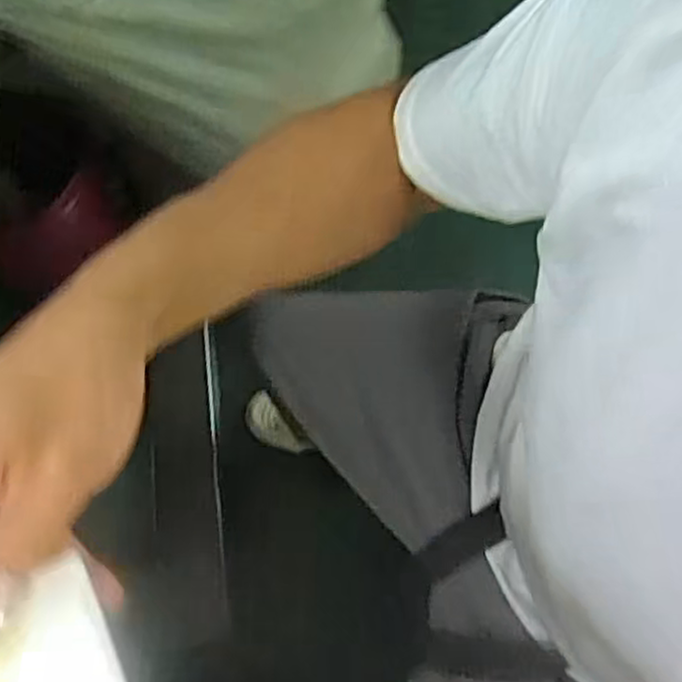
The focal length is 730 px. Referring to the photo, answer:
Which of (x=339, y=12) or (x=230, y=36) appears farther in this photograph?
(x=339, y=12)

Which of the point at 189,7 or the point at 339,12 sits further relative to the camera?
the point at 339,12

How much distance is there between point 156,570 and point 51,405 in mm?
1007

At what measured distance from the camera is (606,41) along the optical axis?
0.927 feet

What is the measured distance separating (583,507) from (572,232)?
0.456ft

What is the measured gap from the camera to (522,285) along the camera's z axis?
0.74m

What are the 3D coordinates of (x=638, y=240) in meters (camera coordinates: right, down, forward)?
(0.119, -0.041, 0.290)

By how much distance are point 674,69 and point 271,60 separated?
0.73 meters

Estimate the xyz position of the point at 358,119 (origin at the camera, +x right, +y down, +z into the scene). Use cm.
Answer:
(1.1, -13.6, 43.2)

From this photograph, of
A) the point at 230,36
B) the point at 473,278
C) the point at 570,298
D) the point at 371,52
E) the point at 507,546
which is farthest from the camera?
the point at 371,52

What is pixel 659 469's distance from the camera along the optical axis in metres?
0.31

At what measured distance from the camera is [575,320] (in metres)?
0.35

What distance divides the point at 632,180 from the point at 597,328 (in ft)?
0.25

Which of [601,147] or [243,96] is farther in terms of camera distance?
[243,96]

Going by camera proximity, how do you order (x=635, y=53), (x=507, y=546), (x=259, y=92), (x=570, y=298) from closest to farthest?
(x=635, y=53), (x=570, y=298), (x=507, y=546), (x=259, y=92)

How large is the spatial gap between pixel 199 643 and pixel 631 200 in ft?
3.67

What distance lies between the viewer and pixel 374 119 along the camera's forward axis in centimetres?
43.3

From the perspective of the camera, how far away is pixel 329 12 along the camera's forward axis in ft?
3.15

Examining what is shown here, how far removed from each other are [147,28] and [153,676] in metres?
0.94

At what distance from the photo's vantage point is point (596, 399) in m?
0.35

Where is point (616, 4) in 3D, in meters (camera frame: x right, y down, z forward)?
(0.109, -0.133, 0.275)

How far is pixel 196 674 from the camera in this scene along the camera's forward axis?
3.929ft

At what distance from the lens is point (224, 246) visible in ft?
1.13
